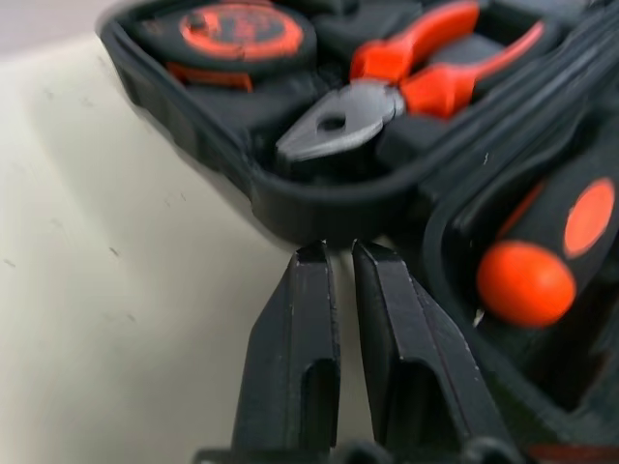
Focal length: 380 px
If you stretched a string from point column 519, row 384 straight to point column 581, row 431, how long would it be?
My estimate is 11 mm.
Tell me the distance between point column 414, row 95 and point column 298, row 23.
Around 58 mm.
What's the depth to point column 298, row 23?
Estimated at 145 mm.
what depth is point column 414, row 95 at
That's 121 mm.
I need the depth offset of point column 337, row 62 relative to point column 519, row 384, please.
76 mm more distance.
